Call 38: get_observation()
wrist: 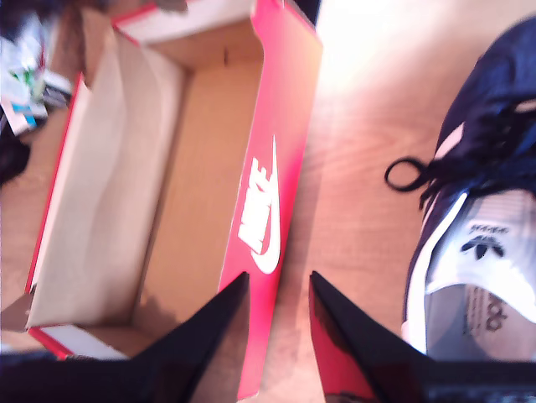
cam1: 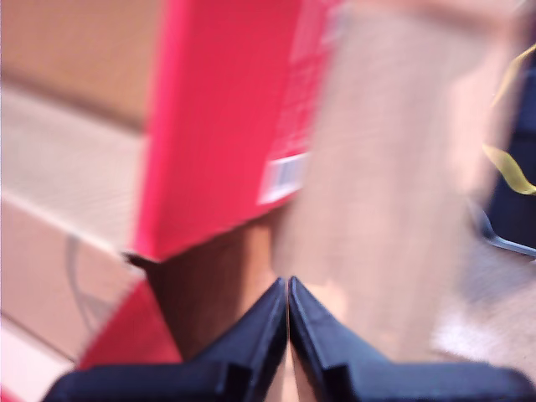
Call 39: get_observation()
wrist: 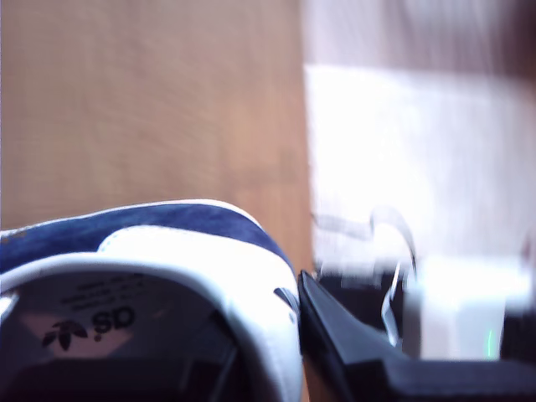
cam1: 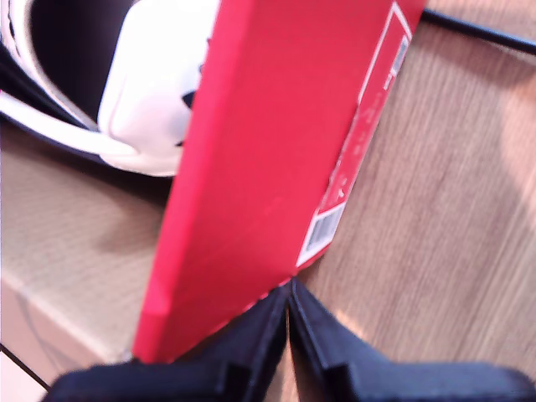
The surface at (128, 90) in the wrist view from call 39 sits 22 cm from the camera.
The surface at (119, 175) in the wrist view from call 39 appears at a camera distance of 21 cm.
